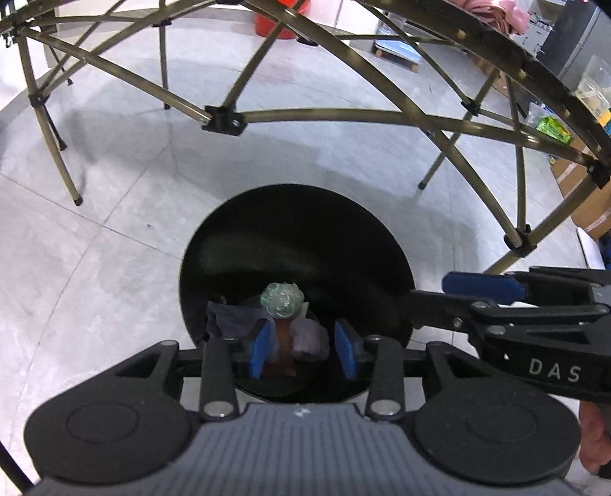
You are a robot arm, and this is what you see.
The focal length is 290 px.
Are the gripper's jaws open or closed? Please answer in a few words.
The jaws are open.

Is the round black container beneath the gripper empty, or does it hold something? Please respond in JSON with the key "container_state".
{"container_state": "holds something"}

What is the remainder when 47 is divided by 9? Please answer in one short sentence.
The remainder is 2.

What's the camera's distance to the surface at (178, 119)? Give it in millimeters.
Estimated at 717 millimeters.

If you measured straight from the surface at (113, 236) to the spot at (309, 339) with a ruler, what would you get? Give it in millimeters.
I get 449 millimeters.

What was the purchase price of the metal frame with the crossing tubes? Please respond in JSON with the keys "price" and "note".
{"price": null, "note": "The price cannot be determined from the photo."}

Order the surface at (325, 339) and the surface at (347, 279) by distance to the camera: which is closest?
The nearer one is the surface at (347, 279).

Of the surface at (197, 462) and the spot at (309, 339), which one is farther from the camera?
I'd go with the spot at (309, 339).

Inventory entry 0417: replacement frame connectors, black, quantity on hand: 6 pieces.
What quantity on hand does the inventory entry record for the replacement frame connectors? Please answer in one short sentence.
The entry records 6 pieces on hand.

